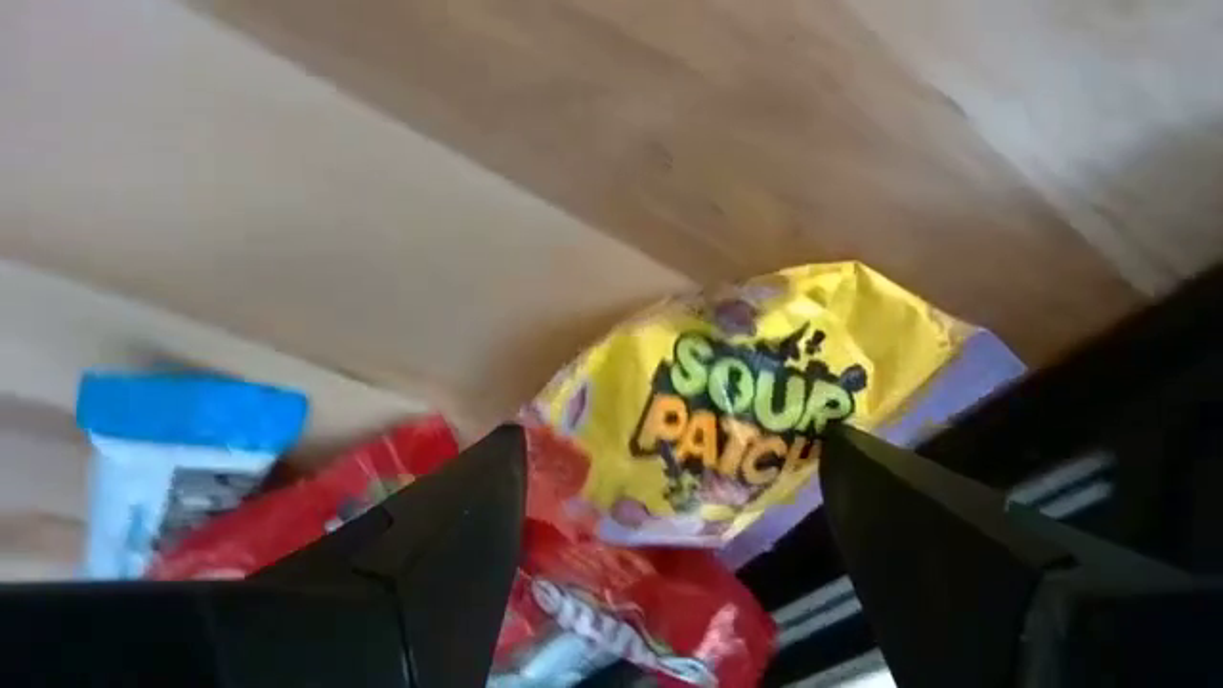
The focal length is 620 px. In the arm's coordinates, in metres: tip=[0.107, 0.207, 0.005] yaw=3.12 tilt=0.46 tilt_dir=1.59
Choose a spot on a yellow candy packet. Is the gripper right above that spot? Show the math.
Yellow candy packet: pixel (694, 404)
Going straight down, the gripper lands at: (682, 441)
Error right in the picture ≈ 0.002 m
Error up in the picture ≈ 0.007 m
Picture right, in the arm's axes = (cos(yaw), sin(yaw)) = (cos(3.12), sin(3.12)) = (-1.000, 0.022)
Picture up, in the arm's axes = (-sin(yaw), cos(yaw)) = (-0.022, -1.000)
Move = error right × picture right + error up × picture up = 0.002 × (-1.000, 0.022) + 0.007 × (-0.022, -1.000) = (-0.002, -0.007) m
New position = tip + move = (0.107, 0.207) + (-0.002, -0.007) = (0.105, 0.200) m
Length of the move = √((-0.002)² + (-0.007)²) = 0.007 m
Lined up (within 0.02 m)? 0.007 < 0.02, so yes
